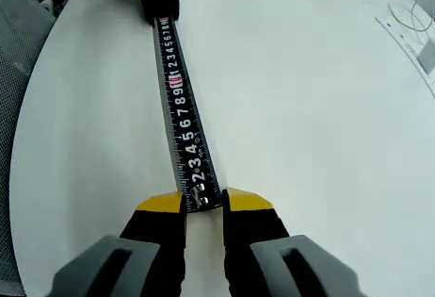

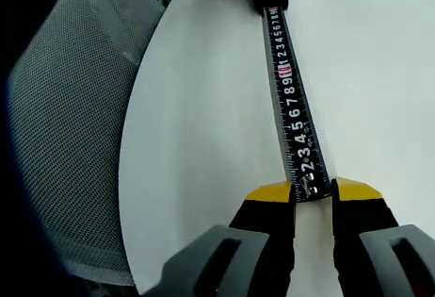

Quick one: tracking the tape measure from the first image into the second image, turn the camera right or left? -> right
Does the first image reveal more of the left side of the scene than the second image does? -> no
